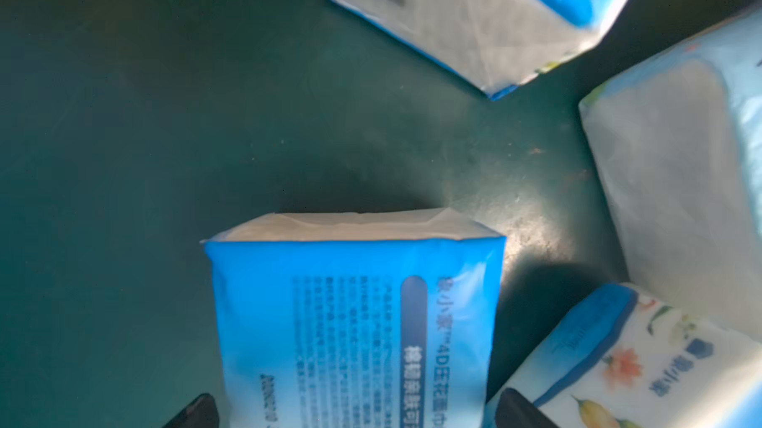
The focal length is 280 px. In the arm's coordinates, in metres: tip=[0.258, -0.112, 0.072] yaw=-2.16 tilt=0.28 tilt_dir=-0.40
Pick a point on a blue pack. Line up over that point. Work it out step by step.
Blue pack: pixel (356, 335)
Spot straight below the gripper: (355, 389)
Error right in the picture ≈ 0.000 m
Error up in the picture ≈ 0.023 m
Picture right, in the arm's axes = (cos(yaw), sin(yaw)) = (cos(-2.16), sin(-2.16)) = (-0.556, -0.831)
Picture up, in the arm's axes = (-sin(yaw), cos(yaw)) = (0.831, -0.556)
Move = error right × picture right + error up × picture up = 0.000 × (-0.556, -0.831) + 0.023 × (0.831, -0.556) = (0.019, -0.013) m
Target = tip + move = (0.258, -0.112) + (0.019, -0.013) = (0.277, -0.125) m
Length of the move = √(0.019² + (-0.013)²) = 0.023 m
Lined up already (within 0.02 m)? 0.023 ≥ 0.02, so no
